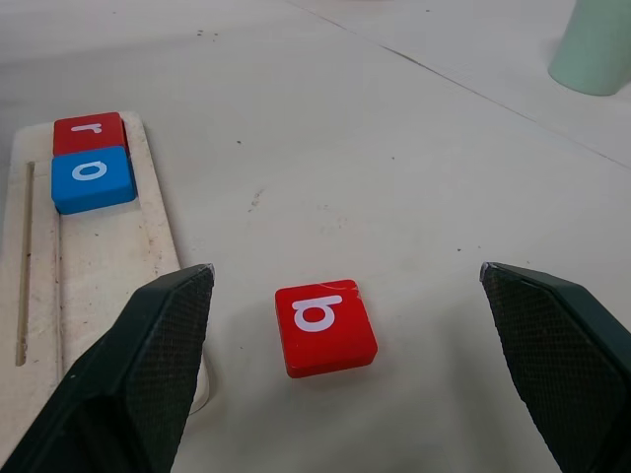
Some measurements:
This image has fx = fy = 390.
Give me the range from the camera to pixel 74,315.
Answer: Estimated at 12.9 cm.
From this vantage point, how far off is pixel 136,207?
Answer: It's about 16.6 cm away.
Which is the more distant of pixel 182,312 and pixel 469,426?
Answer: pixel 469,426
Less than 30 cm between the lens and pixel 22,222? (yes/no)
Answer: Yes.
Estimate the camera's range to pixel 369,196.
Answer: Looks like 18.2 cm.
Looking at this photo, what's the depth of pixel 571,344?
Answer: Roughly 6.8 cm from the viewpoint.
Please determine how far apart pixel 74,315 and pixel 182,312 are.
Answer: Approximately 7.5 cm.
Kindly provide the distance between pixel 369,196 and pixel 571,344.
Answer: They're about 12.2 cm apart.
